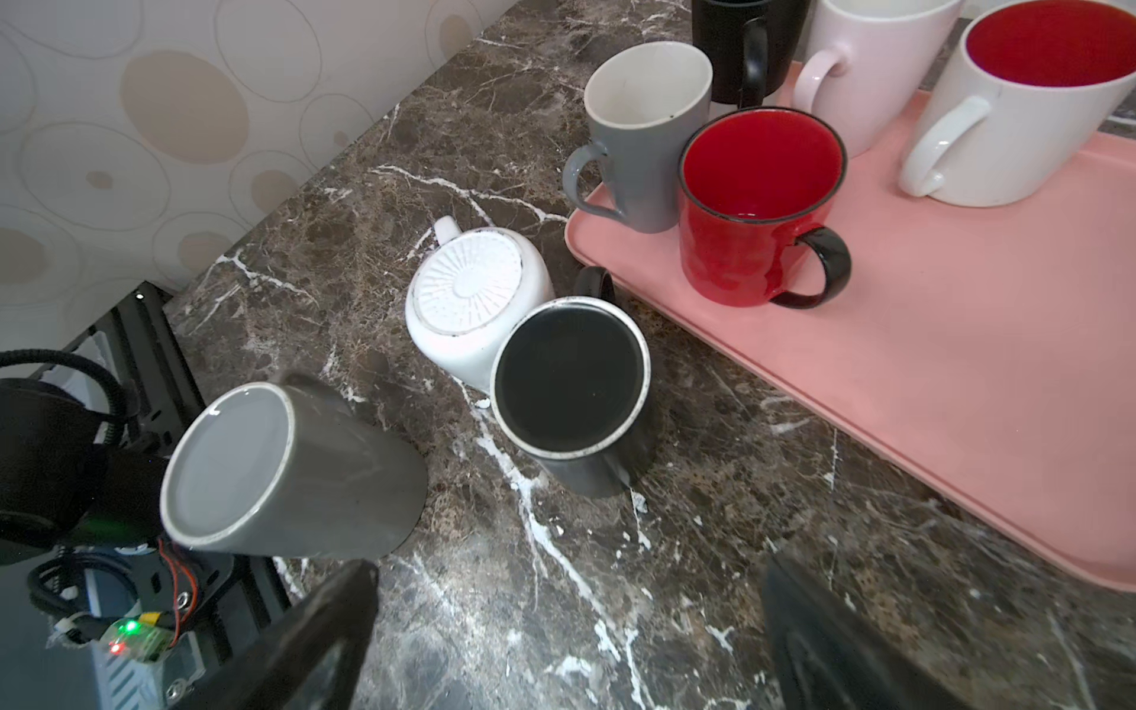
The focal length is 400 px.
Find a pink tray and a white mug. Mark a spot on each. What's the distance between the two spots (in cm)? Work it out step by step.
Pink tray: at (968, 356), depth ≈ 23.7 cm
White mug: at (479, 284), depth ≈ 23.9 cm
Offset in the image plane ≈ 29.5 cm
Depth offset = 23.9 - 23.7 = 0.2 cm
Straight-line distance = sqrt(offset in the image plane^2 + depth offset^2) = sqrt(29.5^2 + 0.2^2) = 29.5 cm
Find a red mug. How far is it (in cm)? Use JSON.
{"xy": [763, 164], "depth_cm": 26.3}
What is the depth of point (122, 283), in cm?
47.0
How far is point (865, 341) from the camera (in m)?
0.254
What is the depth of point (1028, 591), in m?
0.190
